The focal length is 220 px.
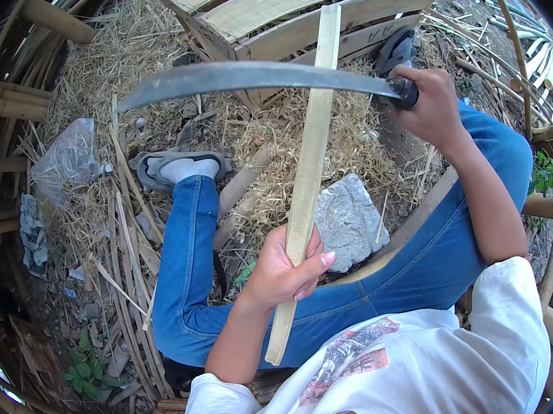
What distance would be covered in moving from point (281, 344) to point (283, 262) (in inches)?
5.27

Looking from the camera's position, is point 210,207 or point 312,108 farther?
point 210,207

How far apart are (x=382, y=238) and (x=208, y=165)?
0.47 m

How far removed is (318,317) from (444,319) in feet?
0.82

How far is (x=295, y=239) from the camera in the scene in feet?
0.80

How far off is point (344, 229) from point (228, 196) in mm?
298

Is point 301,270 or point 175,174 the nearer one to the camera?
point 301,270

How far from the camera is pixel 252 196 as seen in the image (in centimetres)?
55.7

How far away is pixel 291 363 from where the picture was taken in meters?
0.35

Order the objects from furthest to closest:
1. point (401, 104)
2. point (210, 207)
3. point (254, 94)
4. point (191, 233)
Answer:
point (210, 207), point (191, 233), point (254, 94), point (401, 104)

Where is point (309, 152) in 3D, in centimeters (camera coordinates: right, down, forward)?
(3.5, -5.8, 22.4)

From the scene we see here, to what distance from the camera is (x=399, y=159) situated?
57.1 cm

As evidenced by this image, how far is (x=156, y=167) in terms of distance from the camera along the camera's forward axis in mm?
529

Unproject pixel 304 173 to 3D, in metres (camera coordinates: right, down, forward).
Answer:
(0.029, -0.035, 0.229)

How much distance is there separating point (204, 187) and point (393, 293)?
1.525 feet

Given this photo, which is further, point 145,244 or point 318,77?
point 145,244

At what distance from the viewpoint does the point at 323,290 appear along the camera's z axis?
42.4 cm

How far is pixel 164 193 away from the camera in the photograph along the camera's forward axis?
654 millimetres

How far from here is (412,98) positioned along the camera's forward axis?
18.2cm

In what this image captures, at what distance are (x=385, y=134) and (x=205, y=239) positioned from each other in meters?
0.57

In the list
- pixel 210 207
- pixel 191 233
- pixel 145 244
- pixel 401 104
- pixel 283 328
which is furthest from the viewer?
pixel 145 244

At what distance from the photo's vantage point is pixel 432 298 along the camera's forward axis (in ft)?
0.98

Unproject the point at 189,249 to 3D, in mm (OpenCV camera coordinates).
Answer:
(-184, 90, 434)
